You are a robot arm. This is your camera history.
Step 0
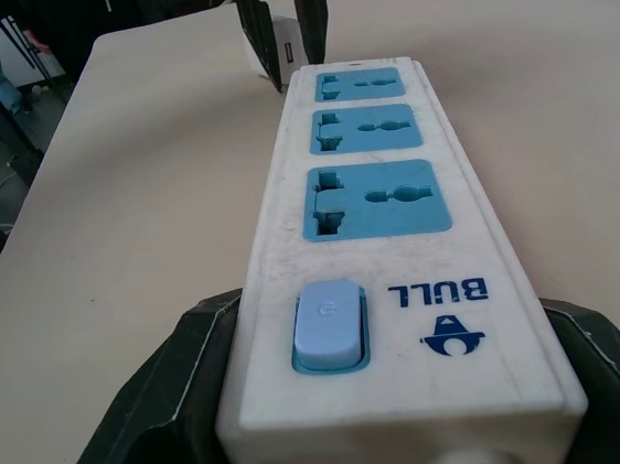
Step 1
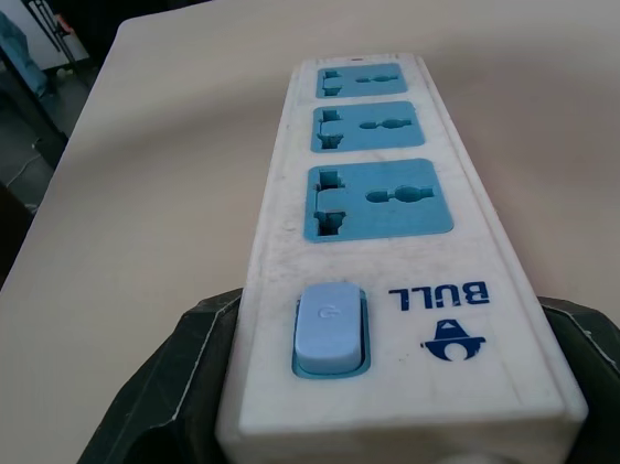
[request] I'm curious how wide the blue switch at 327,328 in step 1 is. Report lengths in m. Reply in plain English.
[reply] About 0.012 m.
